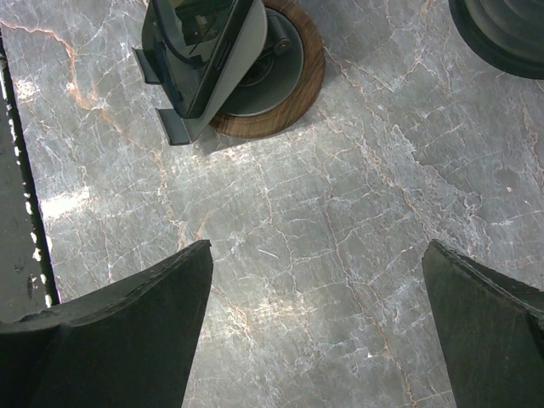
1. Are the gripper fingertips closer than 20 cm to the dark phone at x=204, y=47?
yep
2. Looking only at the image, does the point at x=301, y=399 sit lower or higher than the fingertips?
lower
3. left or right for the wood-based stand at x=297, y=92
left
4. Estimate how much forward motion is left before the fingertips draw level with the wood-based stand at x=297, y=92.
roughly 4 in
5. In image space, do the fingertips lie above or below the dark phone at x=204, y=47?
below
